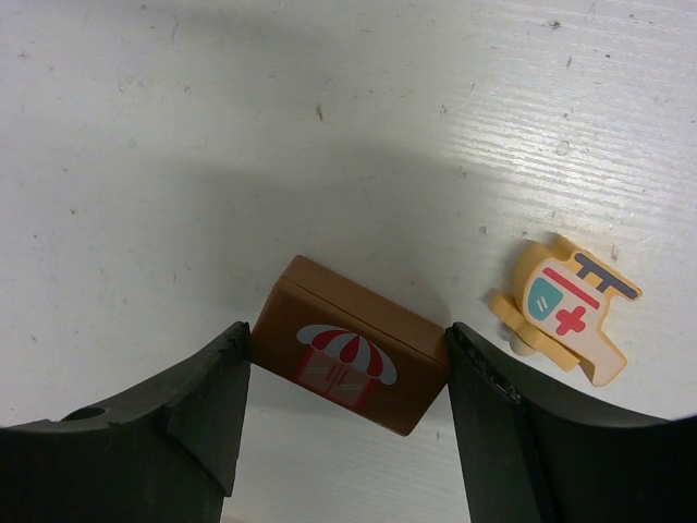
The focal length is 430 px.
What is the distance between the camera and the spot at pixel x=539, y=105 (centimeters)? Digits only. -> 12.6
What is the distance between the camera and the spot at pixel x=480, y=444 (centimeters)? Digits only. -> 10.4
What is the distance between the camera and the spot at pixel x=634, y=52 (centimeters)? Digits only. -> 11.9
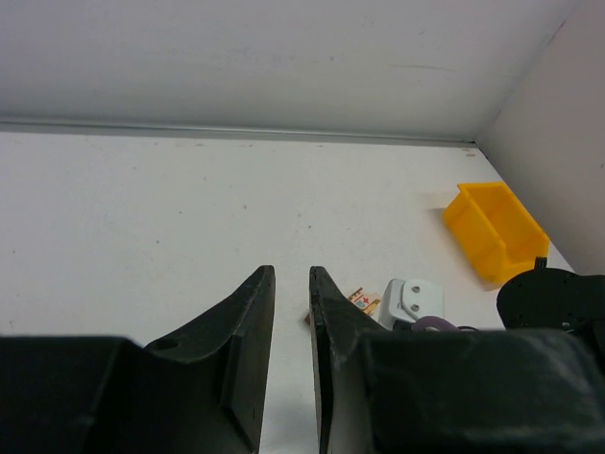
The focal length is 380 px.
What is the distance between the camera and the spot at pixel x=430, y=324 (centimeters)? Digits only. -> 25.0
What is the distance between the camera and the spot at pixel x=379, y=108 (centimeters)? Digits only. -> 76.8
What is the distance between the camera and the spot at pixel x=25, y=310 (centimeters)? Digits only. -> 39.8
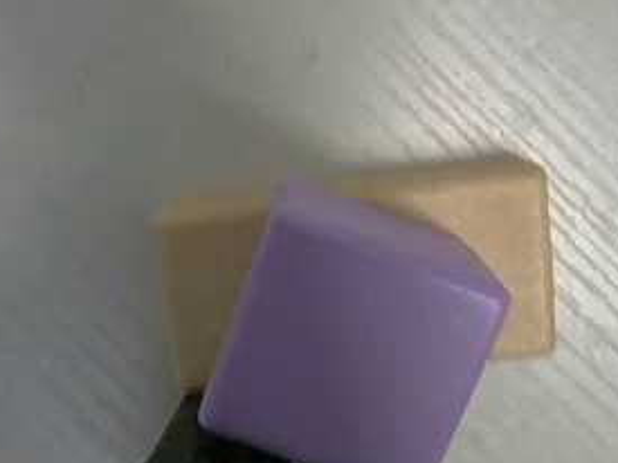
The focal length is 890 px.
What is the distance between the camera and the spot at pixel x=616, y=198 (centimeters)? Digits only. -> 14.7
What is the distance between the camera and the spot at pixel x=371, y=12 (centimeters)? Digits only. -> 14.1
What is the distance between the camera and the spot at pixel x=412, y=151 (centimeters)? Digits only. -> 14.5
